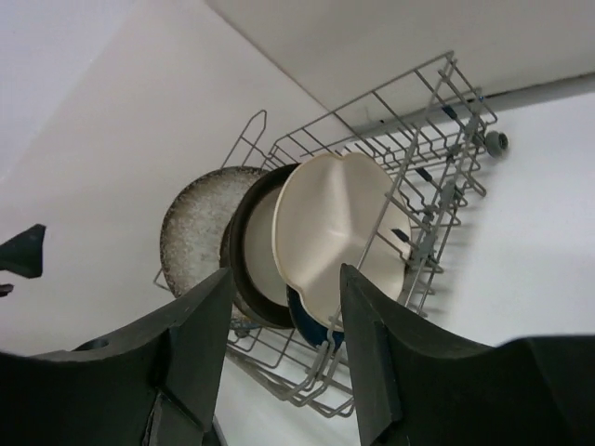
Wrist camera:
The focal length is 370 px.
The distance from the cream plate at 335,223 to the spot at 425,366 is thirty-eight centimetres.
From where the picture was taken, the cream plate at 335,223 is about forty-two centimetres away.
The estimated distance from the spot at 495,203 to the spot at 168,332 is fifty centimetres.
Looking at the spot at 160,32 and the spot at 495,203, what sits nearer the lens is the spot at 495,203.
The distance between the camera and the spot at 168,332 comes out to eight centimetres.
